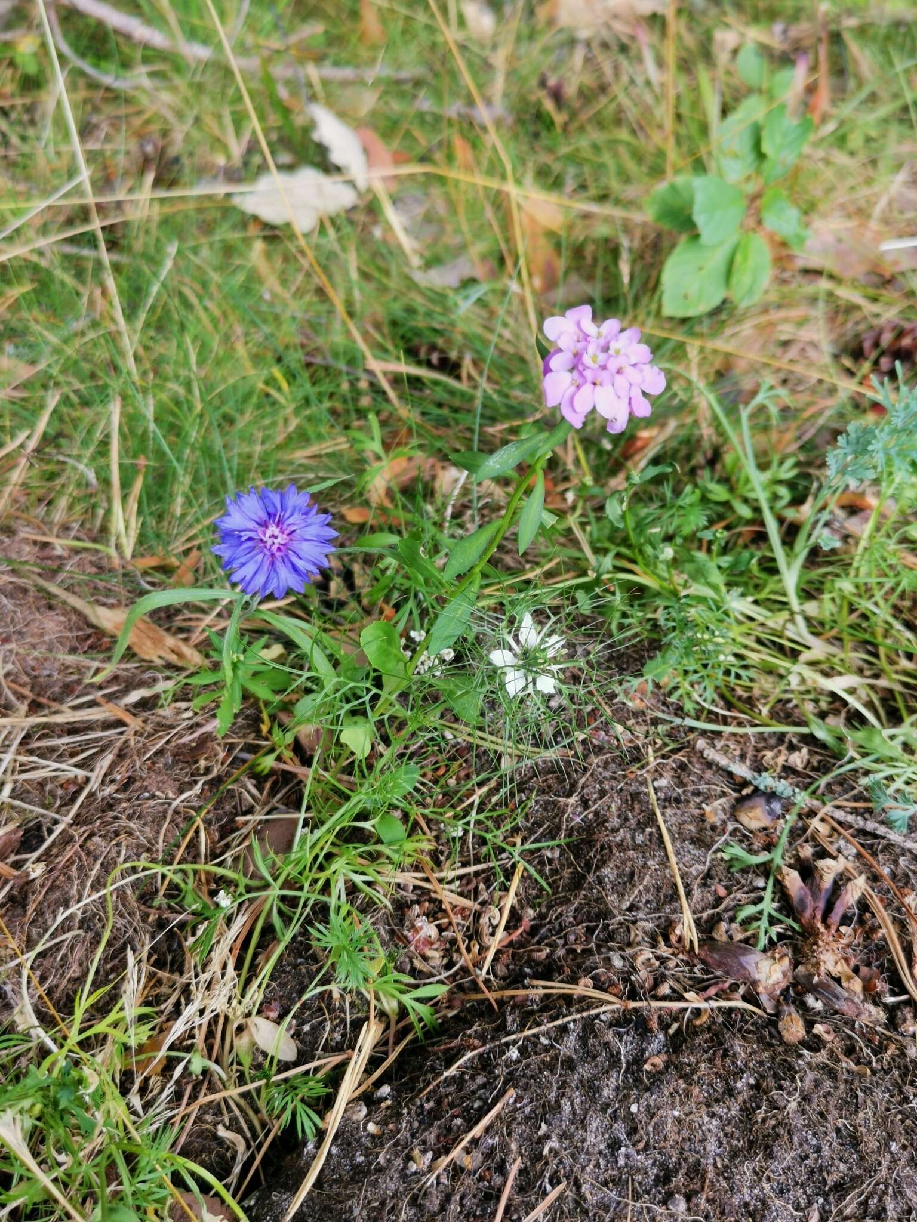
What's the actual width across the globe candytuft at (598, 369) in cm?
4 cm.
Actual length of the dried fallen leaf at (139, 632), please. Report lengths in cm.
7 cm.
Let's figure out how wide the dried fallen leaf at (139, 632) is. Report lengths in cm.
1 cm.
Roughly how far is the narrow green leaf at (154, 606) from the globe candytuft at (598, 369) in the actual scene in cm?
15 cm.
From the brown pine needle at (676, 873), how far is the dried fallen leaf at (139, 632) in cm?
20 cm.
